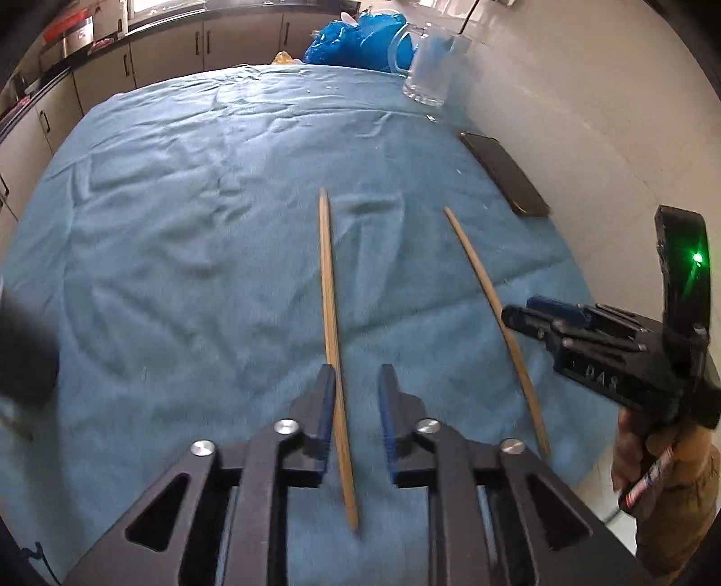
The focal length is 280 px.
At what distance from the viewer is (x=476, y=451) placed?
68 millimetres

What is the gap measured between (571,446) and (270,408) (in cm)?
25.3

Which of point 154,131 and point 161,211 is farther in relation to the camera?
point 154,131

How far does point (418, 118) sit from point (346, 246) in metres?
0.28

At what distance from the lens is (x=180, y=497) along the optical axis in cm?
4.9

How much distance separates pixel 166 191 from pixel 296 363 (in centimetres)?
18.9

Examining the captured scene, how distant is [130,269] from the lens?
151 mm

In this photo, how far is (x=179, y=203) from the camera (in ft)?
0.60

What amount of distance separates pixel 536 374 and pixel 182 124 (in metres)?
0.45

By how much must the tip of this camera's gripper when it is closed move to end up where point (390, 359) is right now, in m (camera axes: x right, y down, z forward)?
(0.021, 0.001, 0.040)

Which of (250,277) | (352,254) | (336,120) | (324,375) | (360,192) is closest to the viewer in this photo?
(324,375)

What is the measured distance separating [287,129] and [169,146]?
0.441ft

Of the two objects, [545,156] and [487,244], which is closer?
[487,244]

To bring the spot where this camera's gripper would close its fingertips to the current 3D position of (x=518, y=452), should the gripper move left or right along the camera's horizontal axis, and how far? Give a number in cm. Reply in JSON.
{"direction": "right", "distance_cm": 4.6}

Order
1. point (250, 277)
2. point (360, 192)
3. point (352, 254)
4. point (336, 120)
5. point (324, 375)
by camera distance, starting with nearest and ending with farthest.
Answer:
point (324, 375) → point (250, 277) → point (352, 254) → point (360, 192) → point (336, 120)

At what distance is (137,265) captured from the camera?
0.15m

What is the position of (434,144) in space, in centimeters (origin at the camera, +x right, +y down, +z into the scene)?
(9.8, -20.2, 30.7)

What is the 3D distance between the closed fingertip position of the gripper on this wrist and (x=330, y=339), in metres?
0.04

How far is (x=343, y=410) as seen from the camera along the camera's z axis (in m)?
0.15

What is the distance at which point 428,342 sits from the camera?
18.2 centimetres

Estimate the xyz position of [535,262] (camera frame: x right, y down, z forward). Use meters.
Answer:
(0.191, -0.043, 0.253)

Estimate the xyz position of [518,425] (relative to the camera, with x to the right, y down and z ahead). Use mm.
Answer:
(120, 93, 168)

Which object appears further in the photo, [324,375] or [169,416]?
[169,416]

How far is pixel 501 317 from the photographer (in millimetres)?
190

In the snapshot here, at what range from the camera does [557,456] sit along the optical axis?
16.2 cm

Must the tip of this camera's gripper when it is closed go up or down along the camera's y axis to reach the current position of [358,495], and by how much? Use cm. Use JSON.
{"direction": "down", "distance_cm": 7.5}

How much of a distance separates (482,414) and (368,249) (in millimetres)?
146
